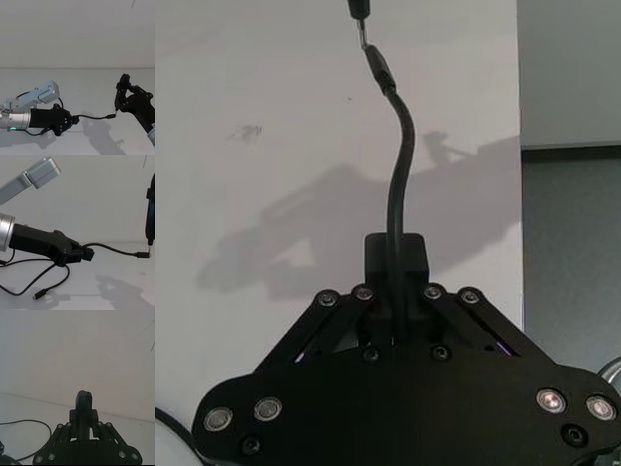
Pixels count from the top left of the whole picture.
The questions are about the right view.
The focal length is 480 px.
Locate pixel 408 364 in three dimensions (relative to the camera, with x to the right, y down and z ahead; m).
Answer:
(0.005, 0.031, 0.114)

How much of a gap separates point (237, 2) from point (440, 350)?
1.521 ft

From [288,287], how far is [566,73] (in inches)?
39.94

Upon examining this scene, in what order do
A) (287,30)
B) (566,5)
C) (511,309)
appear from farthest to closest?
(566,5)
(287,30)
(511,309)

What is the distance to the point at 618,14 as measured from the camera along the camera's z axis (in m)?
0.954

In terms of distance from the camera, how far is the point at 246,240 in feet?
1.030

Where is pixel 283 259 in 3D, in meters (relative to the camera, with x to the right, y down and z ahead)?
(-0.067, 0.017, 0.302)

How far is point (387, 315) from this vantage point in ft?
0.476

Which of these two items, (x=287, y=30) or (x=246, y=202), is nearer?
(x=246, y=202)

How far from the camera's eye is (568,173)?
1293 millimetres

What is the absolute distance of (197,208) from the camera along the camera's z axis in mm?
334

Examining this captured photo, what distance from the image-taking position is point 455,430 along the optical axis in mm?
99

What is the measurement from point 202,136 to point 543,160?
1122 mm

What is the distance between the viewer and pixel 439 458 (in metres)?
0.094

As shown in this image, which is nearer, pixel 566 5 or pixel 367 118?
pixel 367 118

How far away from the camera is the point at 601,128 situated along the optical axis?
123.1 cm

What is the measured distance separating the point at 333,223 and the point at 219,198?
90mm

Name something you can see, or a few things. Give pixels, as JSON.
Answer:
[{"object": "data cable", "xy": [405, 153]}]
